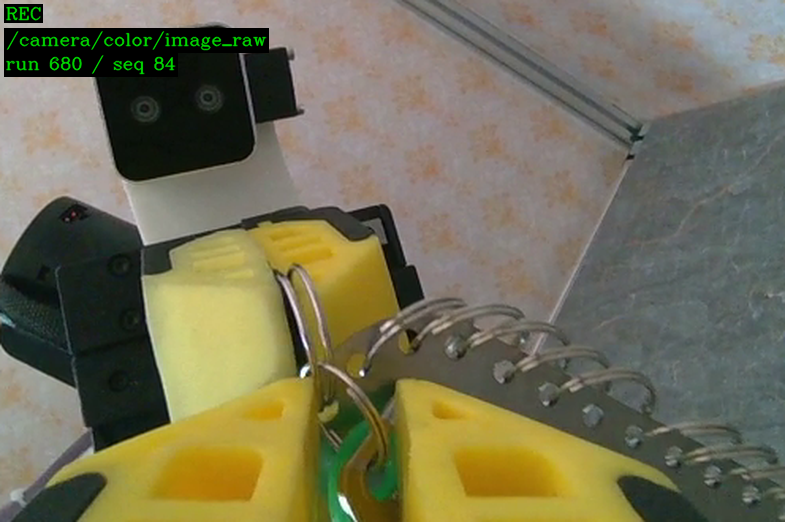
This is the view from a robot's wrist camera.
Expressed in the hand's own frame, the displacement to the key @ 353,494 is 0.1 cm to the left, 1.0 cm down and 0.7 cm back.
